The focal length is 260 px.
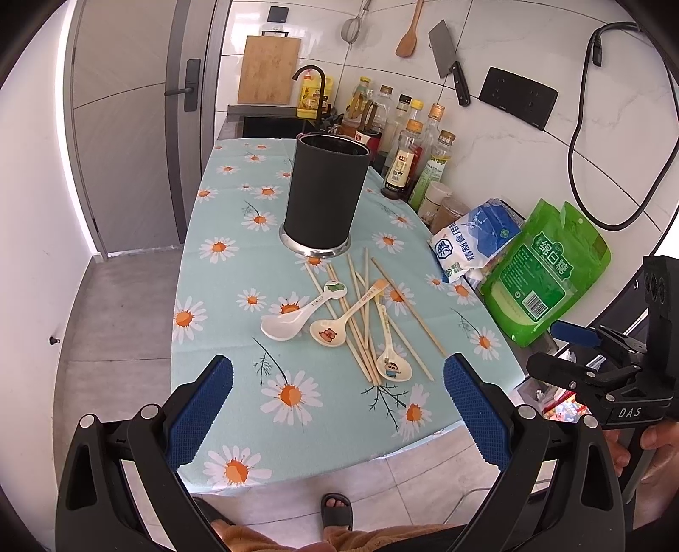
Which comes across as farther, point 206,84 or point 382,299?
point 206,84

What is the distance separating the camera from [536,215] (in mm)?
326

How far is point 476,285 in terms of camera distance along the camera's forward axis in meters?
0.436

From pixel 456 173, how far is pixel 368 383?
19.41 inches

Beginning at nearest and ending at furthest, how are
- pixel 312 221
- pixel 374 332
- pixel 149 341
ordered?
pixel 374 332 → pixel 312 221 → pixel 149 341

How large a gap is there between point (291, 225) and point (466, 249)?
1.008ft

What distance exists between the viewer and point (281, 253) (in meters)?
0.392

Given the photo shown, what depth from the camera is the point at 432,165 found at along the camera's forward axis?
0.515 meters

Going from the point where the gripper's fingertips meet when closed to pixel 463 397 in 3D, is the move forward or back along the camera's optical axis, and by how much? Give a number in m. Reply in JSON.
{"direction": "back", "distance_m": 0.040}

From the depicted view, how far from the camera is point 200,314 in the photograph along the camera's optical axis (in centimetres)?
28.6

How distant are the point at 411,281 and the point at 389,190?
0.942ft

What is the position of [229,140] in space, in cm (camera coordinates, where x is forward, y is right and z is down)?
(70.9, -36.6, -47.0)

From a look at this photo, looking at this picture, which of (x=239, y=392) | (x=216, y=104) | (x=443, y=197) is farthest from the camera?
(x=216, y=104)

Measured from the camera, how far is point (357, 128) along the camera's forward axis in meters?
0.734

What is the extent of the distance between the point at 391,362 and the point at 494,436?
24.0 cm

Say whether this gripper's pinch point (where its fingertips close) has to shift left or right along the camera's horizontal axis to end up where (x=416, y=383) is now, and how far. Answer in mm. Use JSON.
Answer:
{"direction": "right", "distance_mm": 90}

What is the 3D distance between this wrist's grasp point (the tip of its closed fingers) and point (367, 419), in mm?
161

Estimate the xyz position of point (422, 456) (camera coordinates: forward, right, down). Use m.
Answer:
(1.002, 0.386, 0.815)

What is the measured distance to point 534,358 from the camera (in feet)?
0.452

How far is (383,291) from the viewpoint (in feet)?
1.224

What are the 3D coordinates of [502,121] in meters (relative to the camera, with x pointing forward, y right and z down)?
(0.369, 0.316, -0.319)

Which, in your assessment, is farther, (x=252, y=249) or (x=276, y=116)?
(x=276, y=116)

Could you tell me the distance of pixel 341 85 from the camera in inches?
40.37

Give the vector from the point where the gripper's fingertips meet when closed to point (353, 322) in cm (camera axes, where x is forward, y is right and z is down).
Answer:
(19.9, 1.6, 1.4)

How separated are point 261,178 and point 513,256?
1.795 ft

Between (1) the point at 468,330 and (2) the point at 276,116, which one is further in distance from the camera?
(2) the point at 276,116

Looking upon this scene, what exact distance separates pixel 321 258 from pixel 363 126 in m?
0.510
